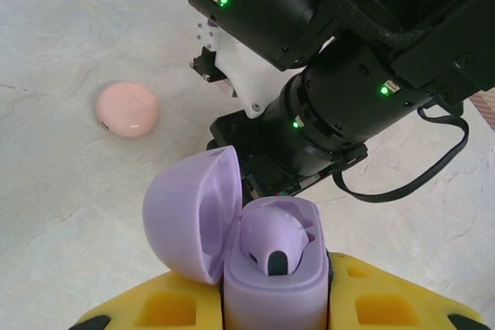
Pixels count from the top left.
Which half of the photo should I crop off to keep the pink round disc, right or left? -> Right
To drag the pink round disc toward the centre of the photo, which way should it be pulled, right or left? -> Right
